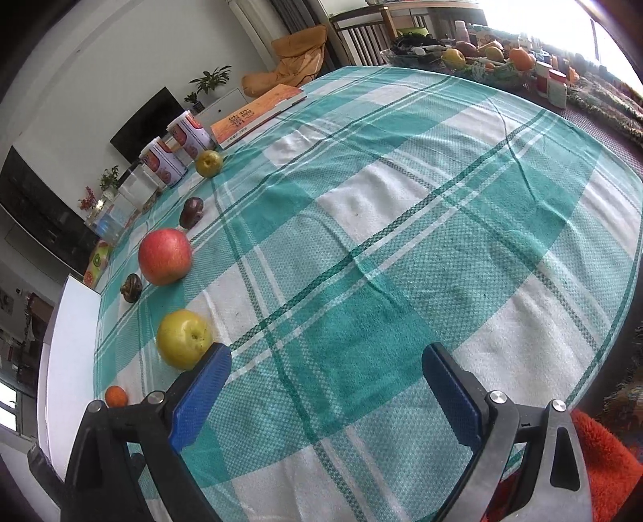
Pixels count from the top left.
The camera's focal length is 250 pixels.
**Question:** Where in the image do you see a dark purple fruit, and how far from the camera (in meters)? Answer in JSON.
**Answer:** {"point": [191, 212], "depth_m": 0.28}

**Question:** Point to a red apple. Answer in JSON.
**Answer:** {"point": [164, 255]}

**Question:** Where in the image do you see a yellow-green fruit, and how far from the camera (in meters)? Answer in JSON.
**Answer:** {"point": [183, 339], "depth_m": 0.16}

